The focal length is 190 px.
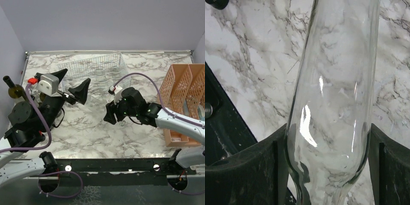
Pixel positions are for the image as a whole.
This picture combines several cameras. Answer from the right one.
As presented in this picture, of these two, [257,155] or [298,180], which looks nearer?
[257,155]

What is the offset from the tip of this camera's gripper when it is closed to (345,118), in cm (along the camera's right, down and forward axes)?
(0.4, -1.0, -3.7)

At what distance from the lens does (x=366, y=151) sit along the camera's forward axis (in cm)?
11.4

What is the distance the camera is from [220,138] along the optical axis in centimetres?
38.4

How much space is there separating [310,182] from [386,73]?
0.663 ft

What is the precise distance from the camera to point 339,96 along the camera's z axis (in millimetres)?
114

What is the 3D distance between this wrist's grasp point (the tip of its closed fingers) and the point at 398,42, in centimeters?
18.2

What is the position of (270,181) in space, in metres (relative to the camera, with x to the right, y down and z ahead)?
(-0.018, 0.038, 0.093)

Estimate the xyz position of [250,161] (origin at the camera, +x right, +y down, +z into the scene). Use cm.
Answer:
(-2.3, 2.4, 8.1)

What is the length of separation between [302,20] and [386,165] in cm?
29.6

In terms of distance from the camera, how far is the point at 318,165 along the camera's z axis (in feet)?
0.358

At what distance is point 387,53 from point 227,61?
11.83 inches

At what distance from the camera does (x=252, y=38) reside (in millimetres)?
362

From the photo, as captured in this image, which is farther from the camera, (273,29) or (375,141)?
(273,29)

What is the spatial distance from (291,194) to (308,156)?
9.43 inches

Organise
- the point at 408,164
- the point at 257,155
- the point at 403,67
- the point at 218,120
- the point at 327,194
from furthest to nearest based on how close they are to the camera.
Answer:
the point at 218,120 → the point at 403,67 → the point at 327,194 → the point at 257,155 → the point at 408,164

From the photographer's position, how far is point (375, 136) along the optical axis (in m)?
0.105

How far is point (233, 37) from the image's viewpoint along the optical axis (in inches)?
15.05

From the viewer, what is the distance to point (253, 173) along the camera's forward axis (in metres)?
0.076

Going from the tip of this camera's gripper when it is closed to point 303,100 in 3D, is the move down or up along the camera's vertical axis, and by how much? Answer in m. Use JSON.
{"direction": "up", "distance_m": 0.021}

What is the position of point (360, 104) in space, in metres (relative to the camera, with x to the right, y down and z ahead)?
(0.033, 0.001, 0.113)

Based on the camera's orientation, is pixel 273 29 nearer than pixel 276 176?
No

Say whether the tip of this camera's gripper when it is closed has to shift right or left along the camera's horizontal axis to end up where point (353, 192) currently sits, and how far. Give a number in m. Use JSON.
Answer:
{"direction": "right", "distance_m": 0.050}

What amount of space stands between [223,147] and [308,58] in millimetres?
321

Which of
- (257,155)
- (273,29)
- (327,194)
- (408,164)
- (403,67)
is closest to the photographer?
(408,164)

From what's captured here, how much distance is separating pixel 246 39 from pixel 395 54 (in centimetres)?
26.9

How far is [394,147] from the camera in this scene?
0.288ft
